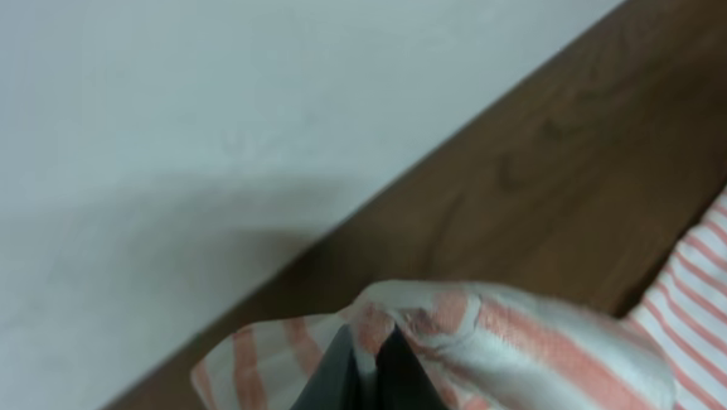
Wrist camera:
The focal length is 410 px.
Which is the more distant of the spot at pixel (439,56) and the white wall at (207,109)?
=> The spot at pixel (439,56).
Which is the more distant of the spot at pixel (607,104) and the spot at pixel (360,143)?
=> The spot at pixel (607,104).
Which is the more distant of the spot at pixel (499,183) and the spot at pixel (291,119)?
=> The spot at pixel (499,183).
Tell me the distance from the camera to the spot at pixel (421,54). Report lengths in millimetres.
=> 380 millimetres.
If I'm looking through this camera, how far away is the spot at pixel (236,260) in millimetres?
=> 374 millimetres.
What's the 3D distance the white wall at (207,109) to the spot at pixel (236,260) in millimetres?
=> 152 millimetres.
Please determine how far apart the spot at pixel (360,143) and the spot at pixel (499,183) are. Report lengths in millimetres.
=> 160 millimetres.
